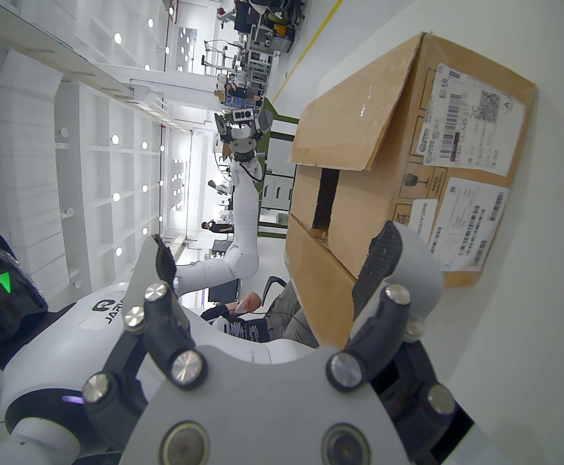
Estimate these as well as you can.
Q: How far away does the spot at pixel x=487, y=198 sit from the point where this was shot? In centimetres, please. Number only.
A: 21.0
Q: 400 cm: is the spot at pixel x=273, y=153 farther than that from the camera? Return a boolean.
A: False
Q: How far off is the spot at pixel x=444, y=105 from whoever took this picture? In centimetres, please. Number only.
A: 17.2
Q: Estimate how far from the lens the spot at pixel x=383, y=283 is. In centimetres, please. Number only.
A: 8.1
